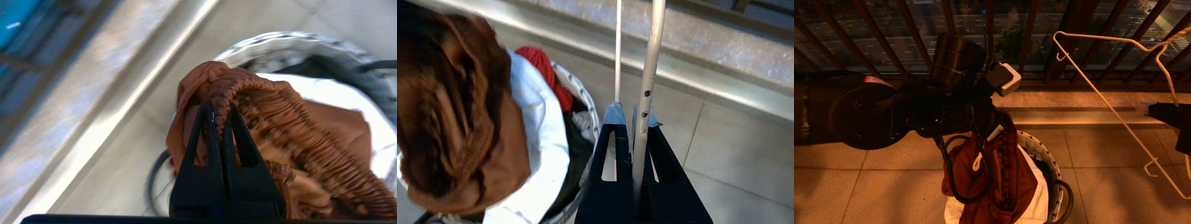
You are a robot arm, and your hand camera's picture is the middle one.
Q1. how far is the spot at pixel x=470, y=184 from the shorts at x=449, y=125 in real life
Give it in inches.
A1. roughly 3.7 in

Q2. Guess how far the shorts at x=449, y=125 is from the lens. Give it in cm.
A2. roughly 35.7 cm

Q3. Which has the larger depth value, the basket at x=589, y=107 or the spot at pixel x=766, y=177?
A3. the spot at pixel x=766, y=177

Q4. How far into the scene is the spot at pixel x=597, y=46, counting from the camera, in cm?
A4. roughly 71.9 cm

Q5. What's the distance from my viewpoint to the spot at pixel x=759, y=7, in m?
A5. roughly 0.453 m

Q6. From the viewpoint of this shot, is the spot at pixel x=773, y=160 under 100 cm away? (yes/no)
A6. yes

